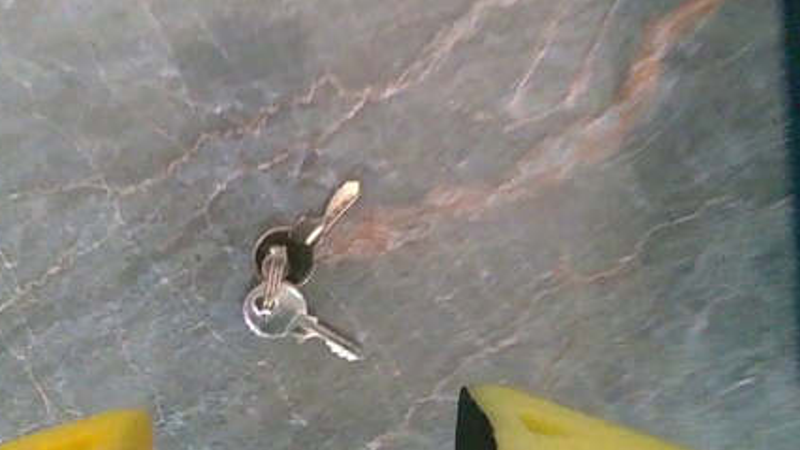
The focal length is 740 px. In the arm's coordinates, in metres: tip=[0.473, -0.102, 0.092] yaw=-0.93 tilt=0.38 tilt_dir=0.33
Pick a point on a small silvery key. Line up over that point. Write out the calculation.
Small silvery key: at (279, 307)
Spot straight below the gripper: (266, 276)
Error right in the image ~ 0.002 m
Error up in the image ~ -0.008 m
Image right, in the arm's axes = (cos(yaw), sin(yaw)) = (cos(-0.93), sin(-0.93)) = (0.598, -0.802)
Image up, in the arm's axes = (-sin(yaw), cos(yaw)) = (0.802, 0.598)
Move = error right * image right + error up * image up = 0.002 * (0.598, -0.802) + (-0.008) * (0.802, 0.598) = (-0.005, -0.006) m
Goal = tip + move = (0.473, -0.102) + (-0.005, -0.006) = (0.468, -0.108) m
Distance to move = sqrt((-0.005)**2 + (-0.006)**2) = 0.008 m
Lined up before moving (within 0.02 m)? 0.008 < 0.02, so yes
